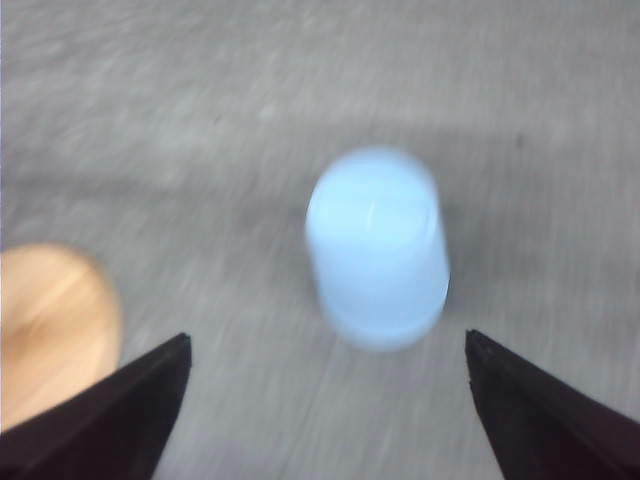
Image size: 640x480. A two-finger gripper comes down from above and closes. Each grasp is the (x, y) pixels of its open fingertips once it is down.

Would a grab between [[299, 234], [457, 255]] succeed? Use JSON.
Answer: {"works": true}

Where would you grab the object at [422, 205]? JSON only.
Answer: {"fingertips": [[294, 261], [459, 244]]}

